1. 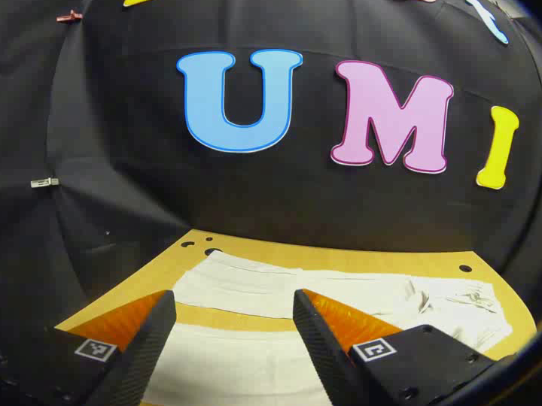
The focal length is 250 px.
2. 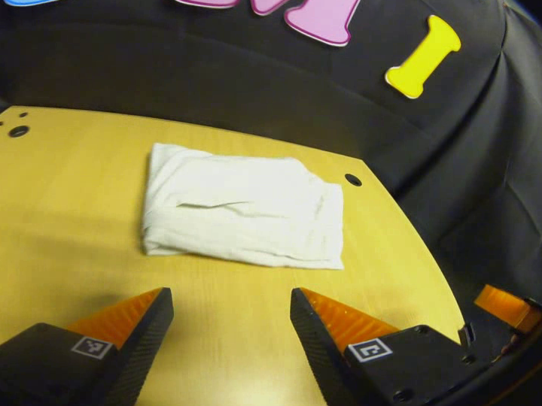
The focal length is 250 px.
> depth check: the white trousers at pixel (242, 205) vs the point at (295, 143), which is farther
point at (295, 143)
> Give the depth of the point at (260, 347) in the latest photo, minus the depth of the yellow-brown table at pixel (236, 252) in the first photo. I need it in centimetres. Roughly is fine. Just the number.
-48
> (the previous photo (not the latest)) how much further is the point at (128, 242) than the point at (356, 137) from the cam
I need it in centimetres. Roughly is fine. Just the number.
22
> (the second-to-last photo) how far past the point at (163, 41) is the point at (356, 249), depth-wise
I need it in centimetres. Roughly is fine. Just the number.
23
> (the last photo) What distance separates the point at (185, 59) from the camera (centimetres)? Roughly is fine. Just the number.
34
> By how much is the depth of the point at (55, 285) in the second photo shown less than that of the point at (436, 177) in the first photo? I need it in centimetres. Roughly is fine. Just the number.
37
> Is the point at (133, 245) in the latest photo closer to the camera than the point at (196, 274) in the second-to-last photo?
Yes
